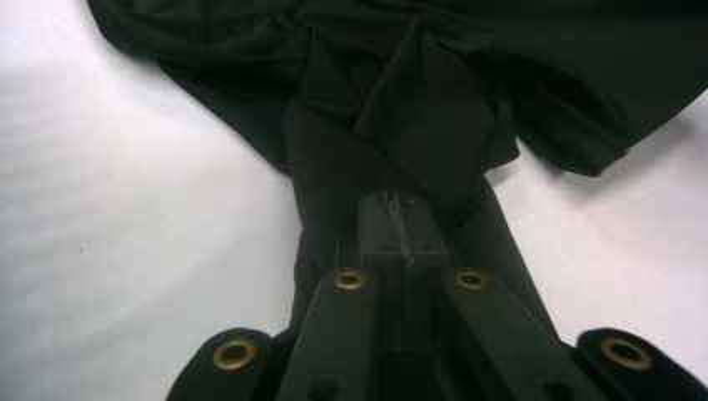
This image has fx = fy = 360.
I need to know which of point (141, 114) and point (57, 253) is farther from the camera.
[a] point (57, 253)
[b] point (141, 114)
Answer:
[b] point (141, 114)
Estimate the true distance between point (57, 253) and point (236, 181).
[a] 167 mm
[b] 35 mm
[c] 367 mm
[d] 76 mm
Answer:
[d] 76 mm
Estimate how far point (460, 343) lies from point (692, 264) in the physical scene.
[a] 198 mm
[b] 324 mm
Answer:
[a] 198 mm
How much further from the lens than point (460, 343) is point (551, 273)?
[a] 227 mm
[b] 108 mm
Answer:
[b] 108 mm
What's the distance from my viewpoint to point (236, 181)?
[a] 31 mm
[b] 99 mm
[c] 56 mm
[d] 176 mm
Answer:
[d] 176 mm
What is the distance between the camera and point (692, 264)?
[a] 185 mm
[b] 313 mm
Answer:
[a] 185 mm
